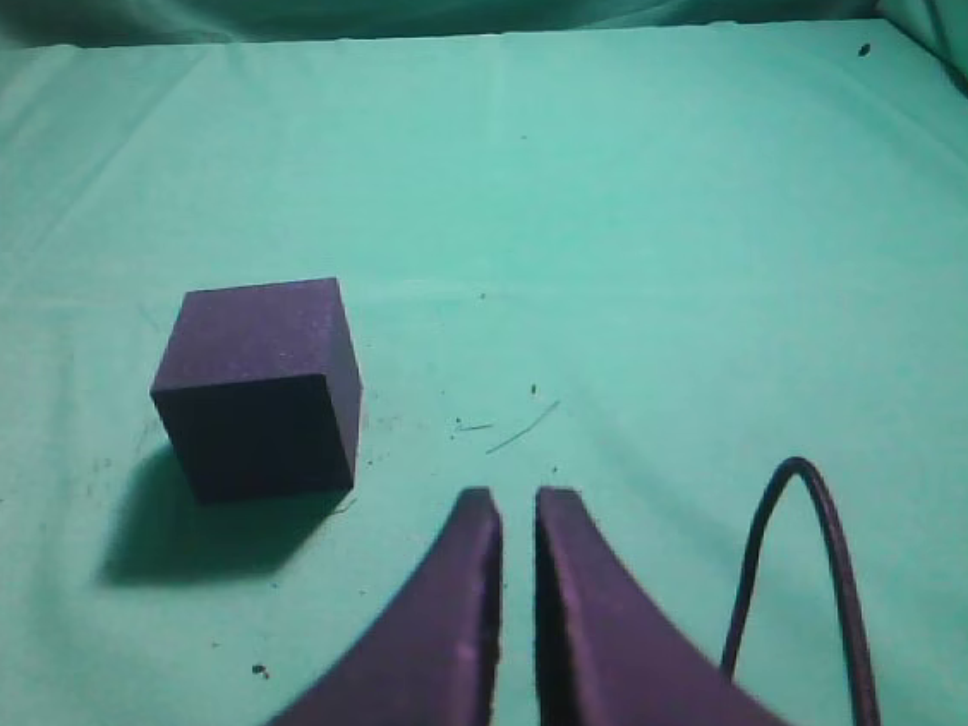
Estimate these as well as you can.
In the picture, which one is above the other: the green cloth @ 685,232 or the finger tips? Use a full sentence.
The green cloth @ 685,232 appears above the finger tips in the picture.
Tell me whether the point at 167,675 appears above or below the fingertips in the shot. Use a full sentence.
The point at 167,675 appears below the fingertips in the shot.
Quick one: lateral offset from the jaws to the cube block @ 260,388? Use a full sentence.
The arm's lateral step to align the jaws with the cube block @ 260,388 is 74mm left.
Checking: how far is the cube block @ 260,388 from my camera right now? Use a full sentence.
The camera depth at the cube block @ 260,388 is 259mm.
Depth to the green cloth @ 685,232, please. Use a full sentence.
The distance between the lens and the green cloth @ 685,232 is 413mm.
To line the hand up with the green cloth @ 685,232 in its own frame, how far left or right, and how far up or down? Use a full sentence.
To center the green cloth @ 685,232 on the tool axis, the gripper moves 92mm right and 66mm down.
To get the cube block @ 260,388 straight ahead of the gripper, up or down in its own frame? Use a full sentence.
For pointing at the cube block @ 260,388, the required vertical shift in the tool frame is down.
